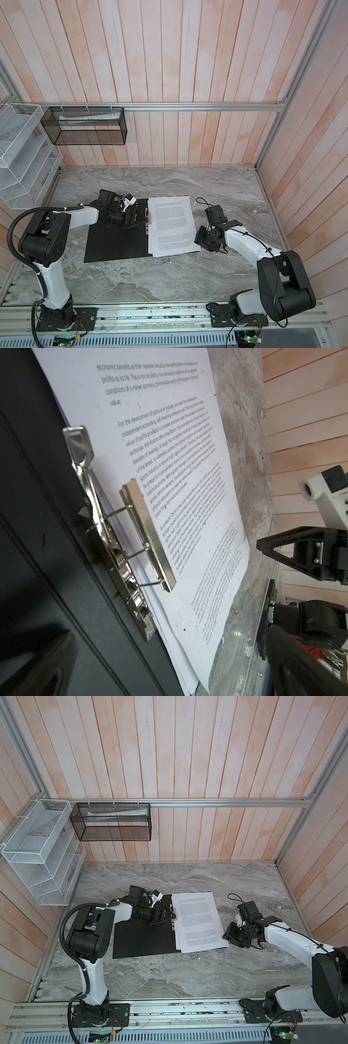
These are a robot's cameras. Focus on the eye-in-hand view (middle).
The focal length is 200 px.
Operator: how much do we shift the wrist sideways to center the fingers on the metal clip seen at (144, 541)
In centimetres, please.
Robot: The TCP must translate sideways to align with the metal clip seen at (144, 541), by 1.4 cm left.
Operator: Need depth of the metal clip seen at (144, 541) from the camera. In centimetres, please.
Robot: Along the camera's viewing axis, the metal clip seen at (144, 541) is 11.1 cm out.
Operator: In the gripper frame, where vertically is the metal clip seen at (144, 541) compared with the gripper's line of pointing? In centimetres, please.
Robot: In the gripper's frame, the metal clip seen at (144, 541) sits relative to its pointing line, up or down, at 3.1 cm up.
